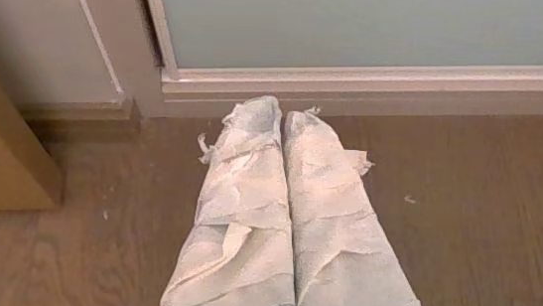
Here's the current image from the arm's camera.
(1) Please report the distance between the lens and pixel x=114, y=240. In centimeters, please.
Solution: Roughly 71.3 cm from the viewpoint.
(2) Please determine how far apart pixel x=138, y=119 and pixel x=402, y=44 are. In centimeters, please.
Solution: Approximately 31.1 cm.
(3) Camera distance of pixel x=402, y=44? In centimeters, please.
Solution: 69.3 cm.
